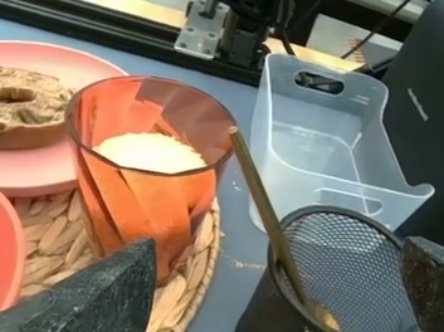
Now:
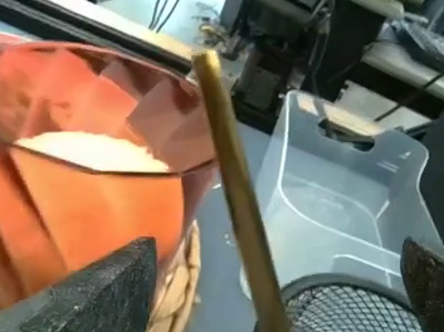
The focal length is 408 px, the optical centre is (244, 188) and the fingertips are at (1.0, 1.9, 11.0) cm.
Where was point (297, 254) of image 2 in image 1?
[289, 192]
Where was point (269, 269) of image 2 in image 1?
[271, 211]
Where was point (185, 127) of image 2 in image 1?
[202, 115]
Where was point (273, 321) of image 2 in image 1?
[278, 242]
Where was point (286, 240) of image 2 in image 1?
[278, 182]
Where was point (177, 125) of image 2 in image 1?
[196, 114]
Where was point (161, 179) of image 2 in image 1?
[201, 171]
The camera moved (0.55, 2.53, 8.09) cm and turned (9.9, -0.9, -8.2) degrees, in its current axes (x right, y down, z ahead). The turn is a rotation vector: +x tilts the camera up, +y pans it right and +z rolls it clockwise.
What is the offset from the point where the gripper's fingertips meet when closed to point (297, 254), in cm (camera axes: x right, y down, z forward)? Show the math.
Same point in image 1: (289, 192)
Lens distortion: small
With the camera's turn undone = (289, 192) rotated by (-9.9, 0.9, 8.2) degrees = (290, 270)
Shift in y = 270 - 254 = 16 px
Pixels from centre = 270 - 188 = 82 px
Depth = (focal length * move down - pixels from centre * move ahead) / shift = (408 * 2.53 - 82 * 8.09) / 16 = (1032.24 - 663.38) / 16 = 368.86 / 16 = 23.1 cm
Right of the camera = (x - centre x) * depth / focal length = (297 - 244) * 23.1 / 408 = 3.0 cm
Down from the camera = (y - centre y) * depth / focal length = (254 - 188) * 23.1 / 408 = 3.7 cm
From the fingertips = (right, down, depth) - fingertips = (3.0, 3.7, 23.1) - (1.0, 1.9, 11.0) = (2.0, 1.8, 12.1) cm
Is that point where the fingertips would close? no
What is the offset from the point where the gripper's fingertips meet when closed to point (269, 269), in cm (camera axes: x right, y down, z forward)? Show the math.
Same point in image 1: (271, 211)
Lens distortion: small, but the parallax is too slight for a reliable depth
Depth by eye ≈ 9.2 cm
Right of the camera = (x - centre x) * depth / focal length = (269 - 244) * 9.2 / 408 = 0.6 cm
Down from the camera = (y - centre y) * depth / focal length = (269 - 188) * 9.2 / 408 = 1.8 cm
From the fingertips = (right, down, depth) - fingertips = (0.6, 1.8, 9.2) - (1.0, 1.9, 11.0) = (-0.4, -0.1, -1.8) cm
Is that point where the fingertips would close? yes
